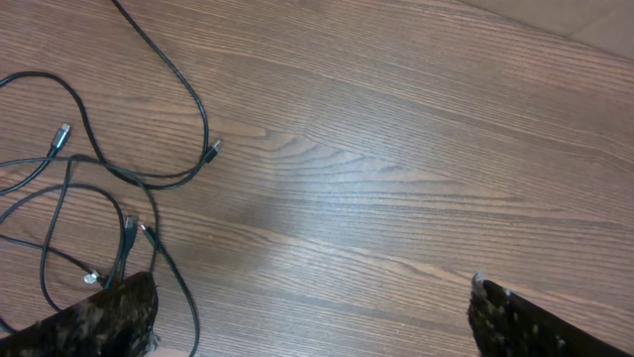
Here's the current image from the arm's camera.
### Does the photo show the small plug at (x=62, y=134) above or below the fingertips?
Above

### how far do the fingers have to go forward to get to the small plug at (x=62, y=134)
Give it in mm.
280 mm

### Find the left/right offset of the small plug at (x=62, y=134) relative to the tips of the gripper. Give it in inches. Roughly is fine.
Left: 12 in

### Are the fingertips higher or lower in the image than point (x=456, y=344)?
Higher

